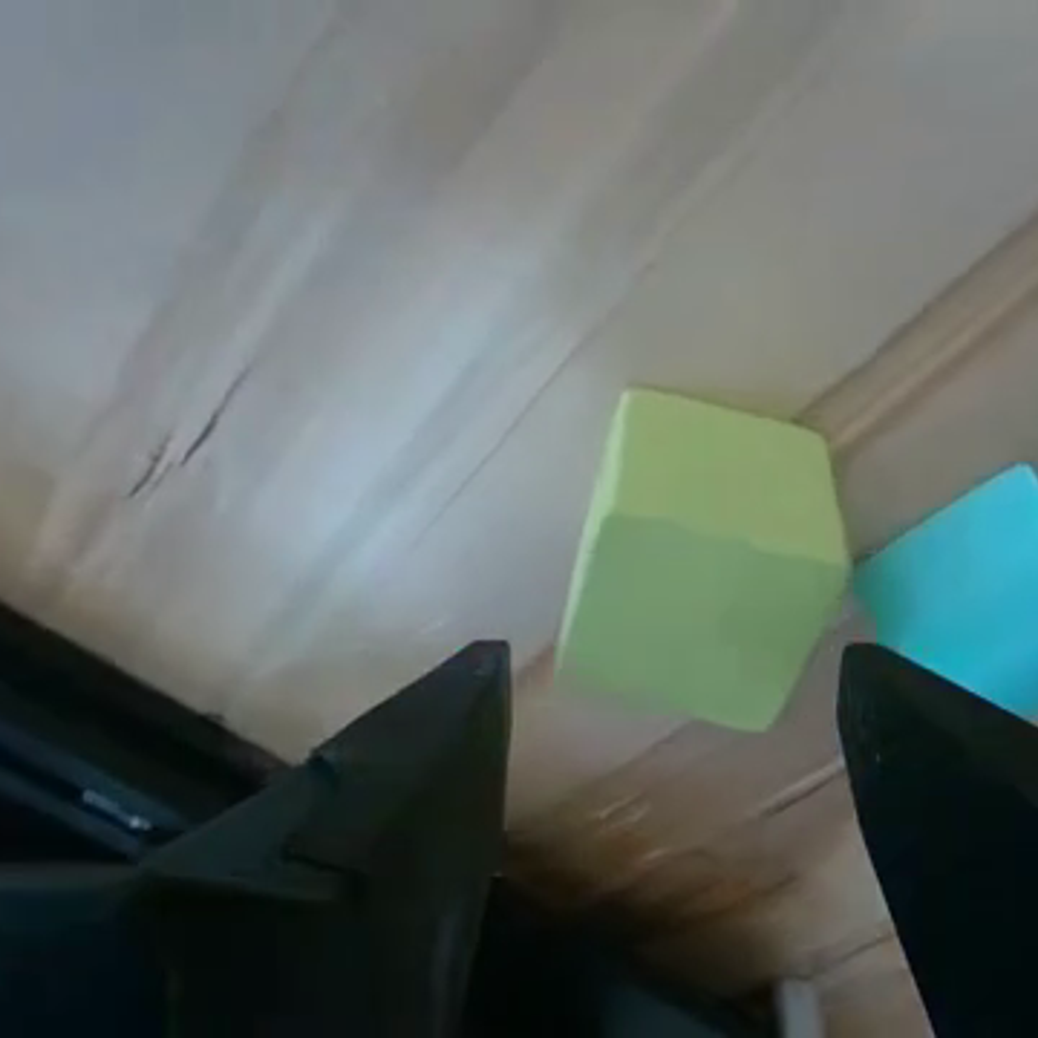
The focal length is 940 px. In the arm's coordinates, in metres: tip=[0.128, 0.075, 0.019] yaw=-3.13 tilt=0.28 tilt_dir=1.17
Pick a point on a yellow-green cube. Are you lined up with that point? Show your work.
Yellow-green cube: at (702, 560)
Going straight down, the gripper lands at: (693, 669)
Offset right in the image: about 0.000 m
Offset up in the image: about 0.016 m
Image right, in the arm's axes = (cos(yaw), sin(yaw)) = (cos(-3.13), sin(-3.13)) = (-1.000, -0.012)
Image up, in the arm's axes = (-sin(yaw), cos(yaw)) = (0.012, -1.000)
Move = offset right * image right + offset up * image up = 0.000 * (-1.000, -0.012) + 0.016 * (0.012, -1.000) = (0.000, -0.016) m
New position = tip + move = (0.128, 0.075) + (0.000, -0.016) = (0.128, 0.059) m
Distance to move = sqrt(0.000^2 + (-0.016)^2) = 0.016 m
Lined up (within 0.02 m)? 0.016 < 0.02, so yes
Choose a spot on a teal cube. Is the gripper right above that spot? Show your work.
Teal cube: at (1010, 586)
Going straight down, the gripper lands at: (693, 669)
Offset right in the image: about 0.041 m
Offset up in the image: about 0.001 m
Image right, in the arm's axes = (cos(yaw), sin(yaw)) = (cos(-3.13), sin(-3.13)) = (-1.000, -0.012)
Image up, in the arm's axes = (-sin(yaw), cos(yaw)) = (0.012, -1.000)
Move = offset right * image right + offset up * image up = 0.041 * (-1.000, -0.012) + 0.001 * (0.012, -1.000) = (-0.041, -0.001) m
New position = tip + move = (0.128, 0.075) + (-0.041, -0.001) = (0.087, 0.074) m
Distance to move = sqrt((-0.041)^2 + (-0.001)^2) = 0.041 m
Lined up (within 0.02 m)? 0.041 >= 0.02, so no
